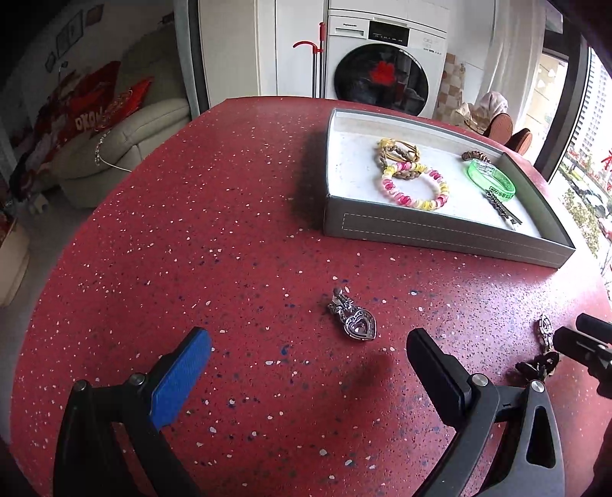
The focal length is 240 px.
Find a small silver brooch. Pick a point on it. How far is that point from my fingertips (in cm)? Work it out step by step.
Where the fingertips would meet: at (308, 323), depth ≈ 13.1 cm
Small silver brooch: at (358, 321), depth ≈ 12.8 cm
Forward = object depth - fingertip depth = 12.8 - 13.1 = -0.3 cm
Right of the fingertips ≈ 2.8 cm
Down from the fingertips ≈ -0.1 cm
Straight-line distance = √(forward² + right² + down²) = √((-0.3)² + 2.8² + (-0.1)²) = 2.8 cm
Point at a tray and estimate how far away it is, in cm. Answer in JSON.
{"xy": [360, 211], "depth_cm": 14.6}
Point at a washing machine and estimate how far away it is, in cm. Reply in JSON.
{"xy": [377, 71], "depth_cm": 84.8}
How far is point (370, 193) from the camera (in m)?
0.20
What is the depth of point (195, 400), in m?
0.10
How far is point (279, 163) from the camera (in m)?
0.24
